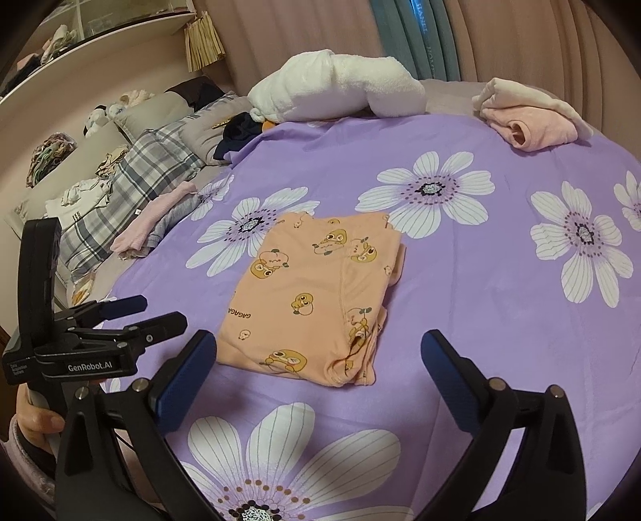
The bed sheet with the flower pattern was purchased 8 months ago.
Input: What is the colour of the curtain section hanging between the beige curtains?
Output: Teal
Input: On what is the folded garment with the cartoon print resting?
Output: On the flowered bed sheet
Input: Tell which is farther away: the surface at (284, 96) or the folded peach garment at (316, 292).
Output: surface at (284, 96)
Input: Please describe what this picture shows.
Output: A two-jawed gripper is positioned before a bed with a floral sheet, on which a folded cartoon-print garment lies, with other textiles and a sofa in the background.
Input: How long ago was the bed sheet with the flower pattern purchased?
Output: The bed sheet was purchased 8 months ago.
